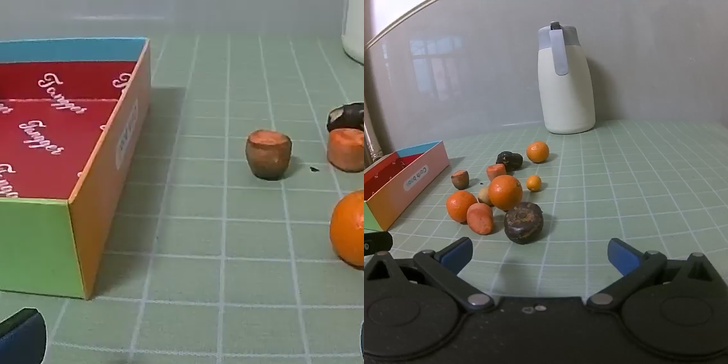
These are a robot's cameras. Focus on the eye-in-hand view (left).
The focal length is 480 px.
In terms of distance to the camera, which is greater: the table near x=238, y=319 or the brown-skinned chunk near x=268, y=154?
[1] the table
[2] the brown-skinned chunk
2

Could you tell me the width of the brown-skinned chunk near x=268, y=154? Measure in cm.
2.9 centimetres.

